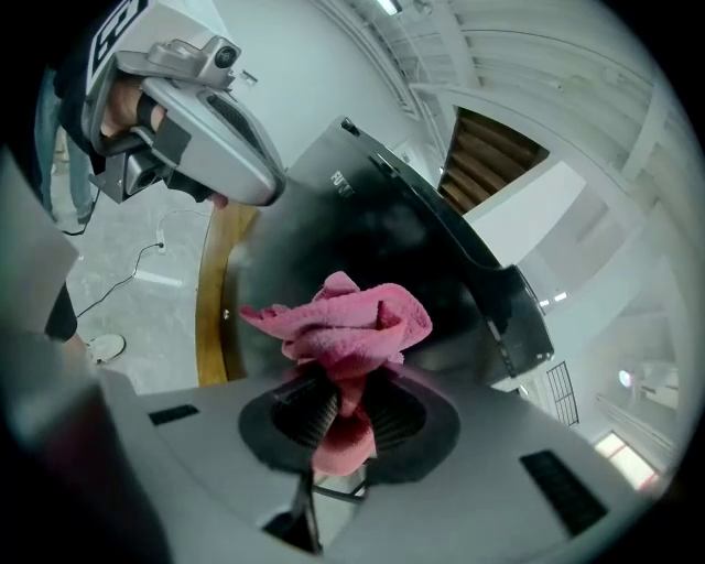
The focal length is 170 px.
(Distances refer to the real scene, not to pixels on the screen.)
- Distance (point x=227, y=236, point x=418, y=136): 4.05 m
- point x=464, y=160 distance from viewpoint: 1.75 m
- distance camera to point x=410, y=139: 2.74 m
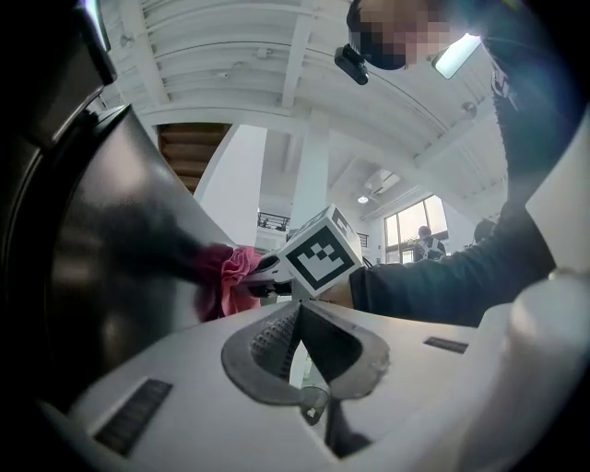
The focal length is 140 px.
- Distance (point x=319, y=155, point x=376, y=172): 5.03 m
- point x=319, y=155 distance from viewpoint: 1.10 m
- distance camera to point x=225, y=144: 1.21 m
